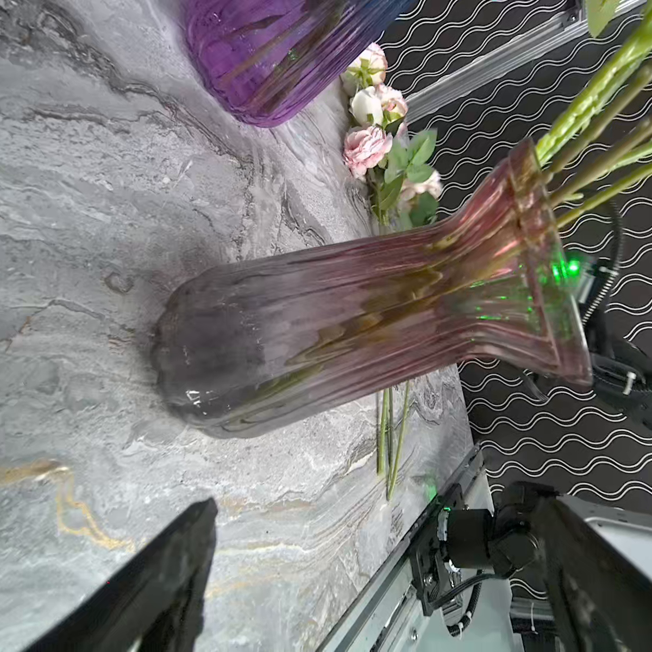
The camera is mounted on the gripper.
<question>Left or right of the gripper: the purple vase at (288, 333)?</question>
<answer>Pretty sure it's left.</answer>
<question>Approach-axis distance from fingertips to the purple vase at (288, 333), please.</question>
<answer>3.4 in forward.</answer>
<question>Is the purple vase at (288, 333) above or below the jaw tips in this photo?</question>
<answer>In the photo, the purple vase at (288, 333) is above the jaw tips.</answer>
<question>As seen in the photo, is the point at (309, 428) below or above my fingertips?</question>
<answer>In the photo, the point at (309, 428) is above the fingertips.</answer>
